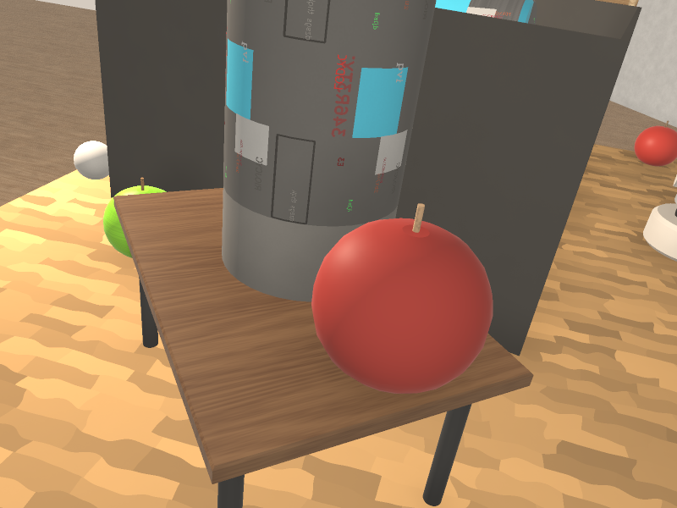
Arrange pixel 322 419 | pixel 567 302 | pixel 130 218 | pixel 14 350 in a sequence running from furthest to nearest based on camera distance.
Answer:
pixel 567 302 > pixel 14 350 > pixel 130 218 > pixel 322 419

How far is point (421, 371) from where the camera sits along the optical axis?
0.188 m

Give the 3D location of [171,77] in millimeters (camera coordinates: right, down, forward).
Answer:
(-136, -144, 458)

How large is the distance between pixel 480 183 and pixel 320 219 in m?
0.170

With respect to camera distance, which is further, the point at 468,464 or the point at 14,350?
the point at 14,350

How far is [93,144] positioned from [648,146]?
0.784m

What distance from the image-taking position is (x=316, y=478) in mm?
298

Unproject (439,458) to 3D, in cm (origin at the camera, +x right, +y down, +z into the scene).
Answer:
(5.0, 10.0, 27.7)

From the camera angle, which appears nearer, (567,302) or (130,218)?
(130,218)

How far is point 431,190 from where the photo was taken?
1.293 feet

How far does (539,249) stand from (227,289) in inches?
8.55

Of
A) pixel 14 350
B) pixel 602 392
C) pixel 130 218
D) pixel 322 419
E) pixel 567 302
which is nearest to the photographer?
pixel 322 419

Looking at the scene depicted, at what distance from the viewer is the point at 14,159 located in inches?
85.93

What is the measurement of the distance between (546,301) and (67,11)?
6.110m

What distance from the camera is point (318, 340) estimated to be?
24.0 cm

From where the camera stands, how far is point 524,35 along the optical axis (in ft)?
1.083

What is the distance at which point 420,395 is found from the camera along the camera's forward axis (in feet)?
0.714

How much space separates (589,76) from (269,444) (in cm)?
27.1

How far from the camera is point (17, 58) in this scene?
11.686 feet

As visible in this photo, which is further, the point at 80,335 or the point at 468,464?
the point at 80,335

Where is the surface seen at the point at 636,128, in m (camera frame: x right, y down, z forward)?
(2.092, -0.881, 3.949)

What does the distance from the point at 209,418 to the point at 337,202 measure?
102 mm

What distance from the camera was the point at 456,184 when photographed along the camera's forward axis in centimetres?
38.4
